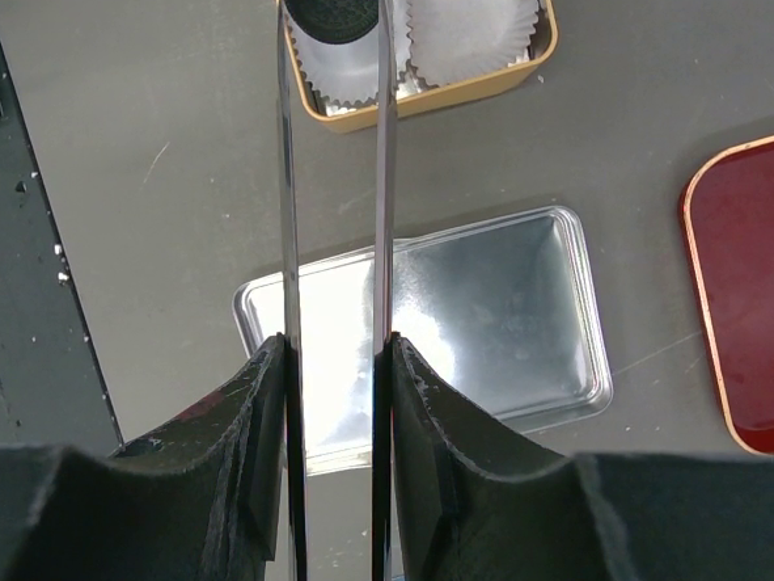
Hey, the gripper's getting a bit close to the silver tin lid at (460, 321) — which way should it scoot sideways to line up?
A: left
B: right
=> B
Which vertical direction in the frame gets the gold tin at (460, 92) over to the silver tin lid at (460, 321)?
A: up
B: down
=> B
Relative to the gripper, is the gold tin at (460, 92) positioned on the left or the right in this image?
A: right
B: left
=> A
After a forward step of 0.1 m, would the gripper's fingertips sit short of the silver tin lid at (460, 321)?
A: No
B: Yes
=> A
